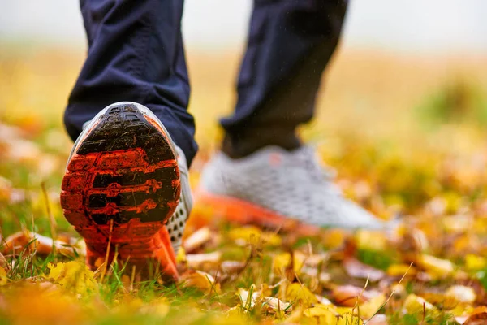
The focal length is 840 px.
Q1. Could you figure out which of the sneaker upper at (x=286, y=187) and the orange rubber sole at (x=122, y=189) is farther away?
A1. sneaker upper

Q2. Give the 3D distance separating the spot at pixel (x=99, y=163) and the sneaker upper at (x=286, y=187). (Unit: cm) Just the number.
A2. 47.2

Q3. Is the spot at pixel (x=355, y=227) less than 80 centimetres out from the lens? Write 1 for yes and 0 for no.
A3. 0

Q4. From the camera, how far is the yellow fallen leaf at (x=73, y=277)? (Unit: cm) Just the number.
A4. 71.7

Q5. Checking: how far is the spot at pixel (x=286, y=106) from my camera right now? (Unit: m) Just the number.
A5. 1.092

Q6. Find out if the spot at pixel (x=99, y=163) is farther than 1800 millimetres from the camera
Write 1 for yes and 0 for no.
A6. 0

